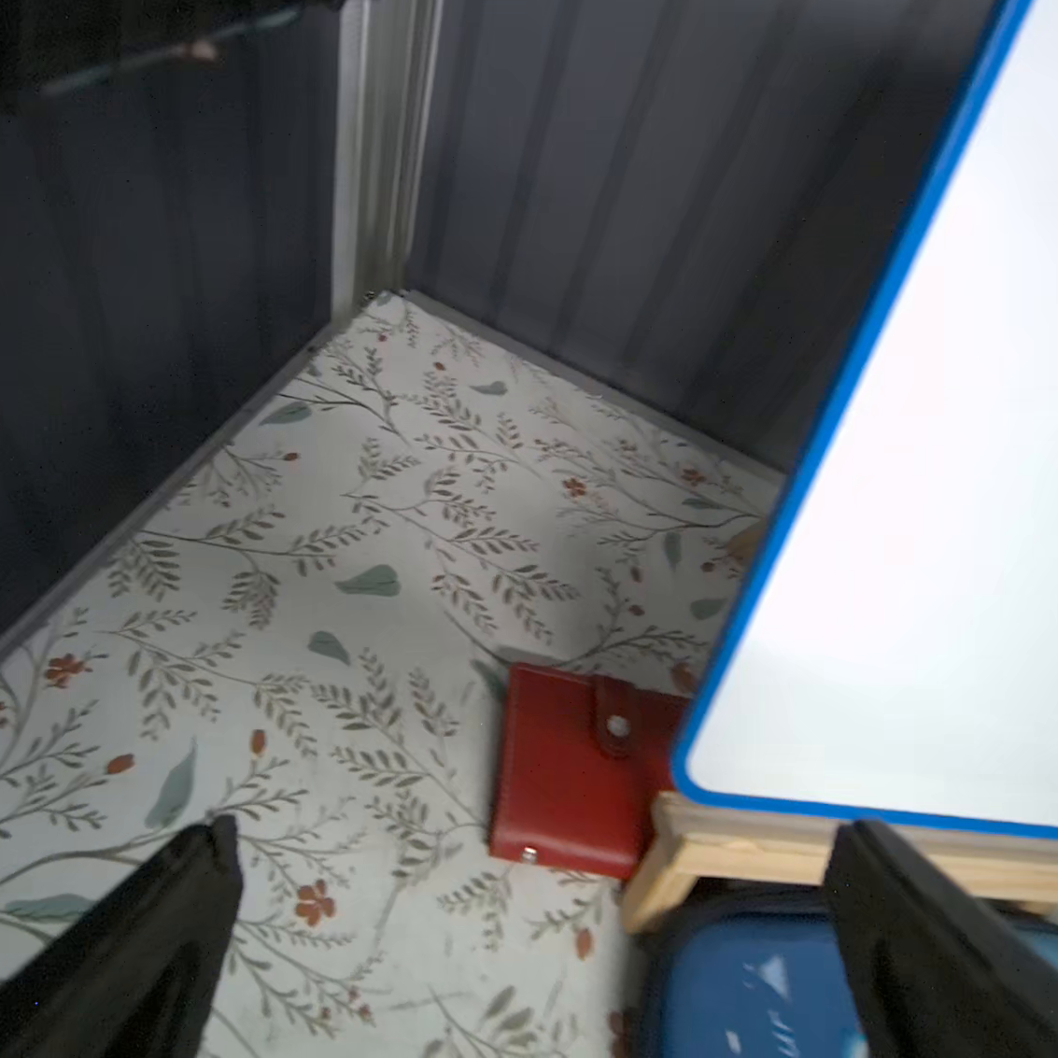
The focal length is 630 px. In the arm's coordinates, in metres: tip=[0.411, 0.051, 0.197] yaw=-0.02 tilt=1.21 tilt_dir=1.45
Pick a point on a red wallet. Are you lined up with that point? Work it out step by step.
Red wallet: pixel (591, 733)
Where the gripper would land, going straight down: (400, 997)
Gap right in the image ≈ 0.073 m
Gap up in the image ≈ 0.090 m
Image right, in the arm's axes = (cos(yaw), sin(yaw)) = (cos(-0.02), sin(-0.02)) = (1.000, -0.020)
Image up, in the arm's axes = (-sin(yaw), cos(yaw)) = (0.020, 1.000)
Move = gap right · image right + gap up · image up = 0.073 · (1.000, -0.020) + 0.090 · (0.020, 1.000) = (0.075, 0.089) m
New position = tip + move = (0.411, 0.051) + (0.075, 0.089) = (0.486, 0.140) m
Distance to move = √(0.075² + 0.089²) = 0.116 m
Lined up (within 0.02 m)? 0.116 ≥ 0.02, so no
